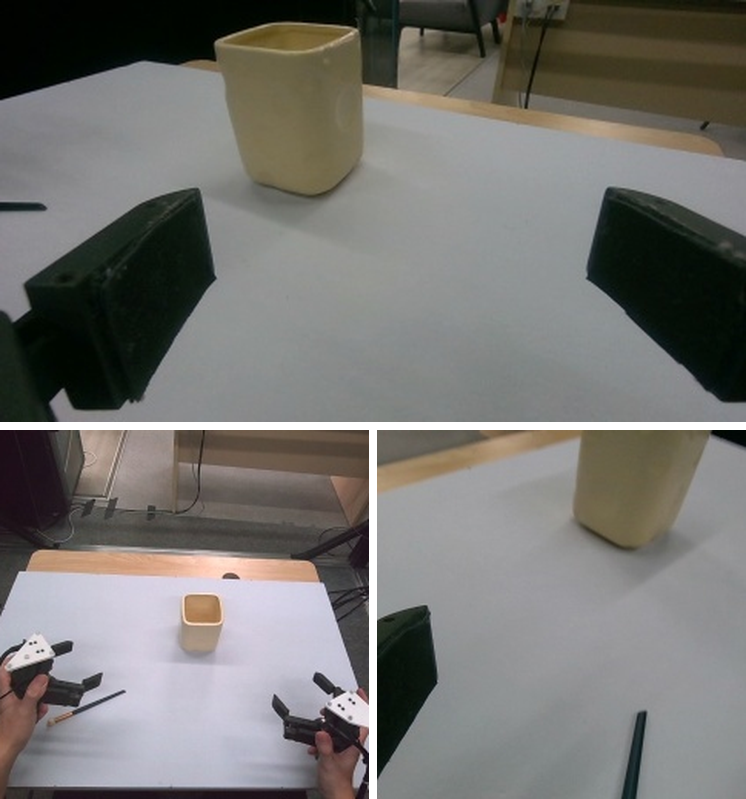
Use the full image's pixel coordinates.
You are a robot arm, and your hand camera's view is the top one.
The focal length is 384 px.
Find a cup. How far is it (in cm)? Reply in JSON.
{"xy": [296, 107], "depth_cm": 25.2}
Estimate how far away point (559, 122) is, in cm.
47.0
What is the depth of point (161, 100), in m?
0.48
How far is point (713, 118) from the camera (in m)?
1.29
